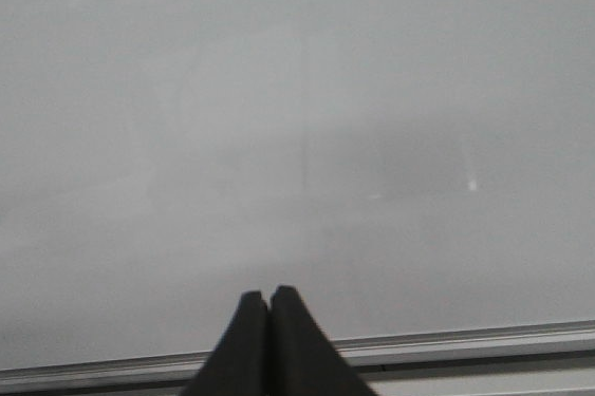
Input: How far should the fingers shift up or down, in the wrist frame, to be in line with the bare whiteboard @ <267, 104>, in m? Count up as positive.
Output: +0.027
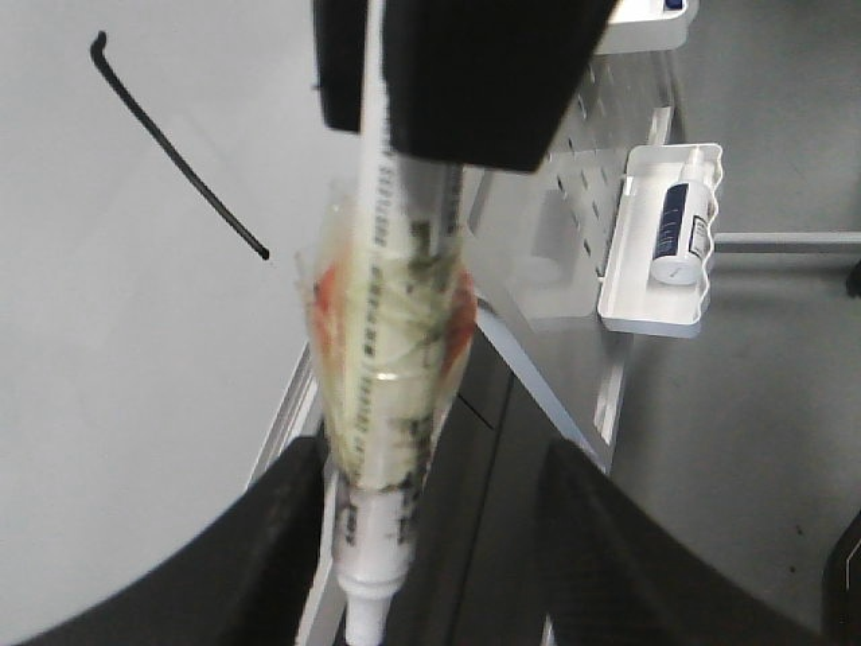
Input: How far should the fingers shift up or down, in the wrist frame, to be in line with the marker, in m? Positive means up.
Output: +0.020
